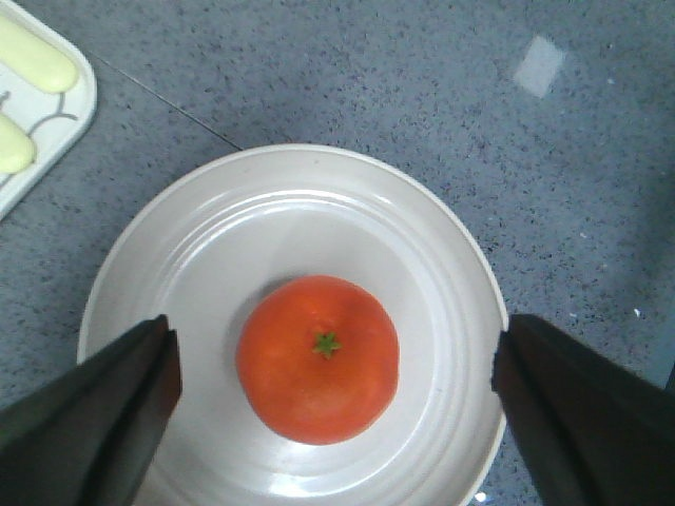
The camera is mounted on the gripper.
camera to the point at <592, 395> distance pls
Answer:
Estimated at 78 millimeters.
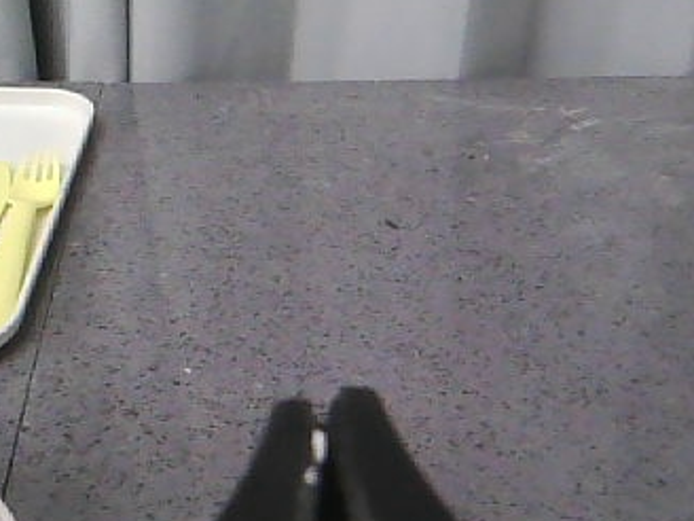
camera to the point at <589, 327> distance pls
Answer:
Estimated at 489 millimeters.
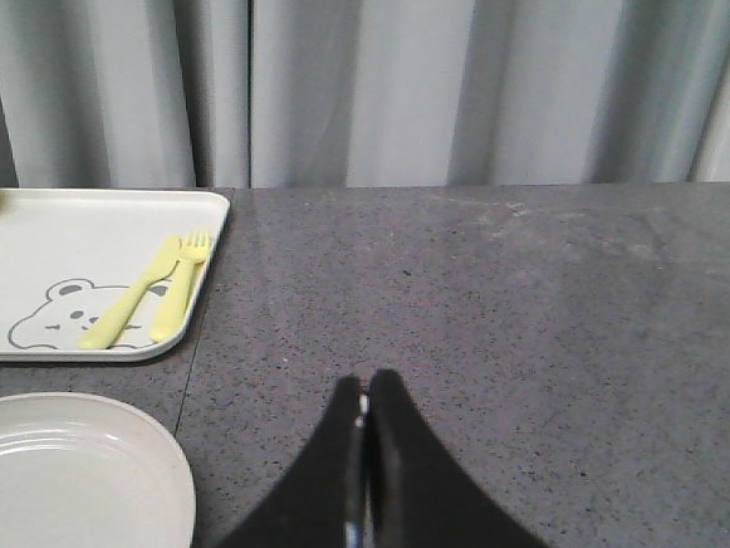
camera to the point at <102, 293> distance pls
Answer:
Estimated at 503 millimeters.
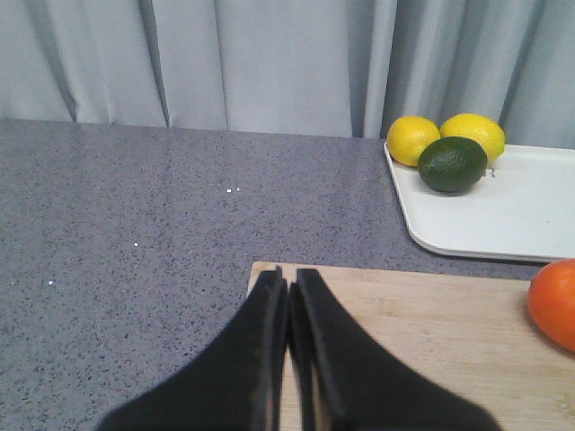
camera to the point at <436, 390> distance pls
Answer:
Estimated at 65 millimeters.
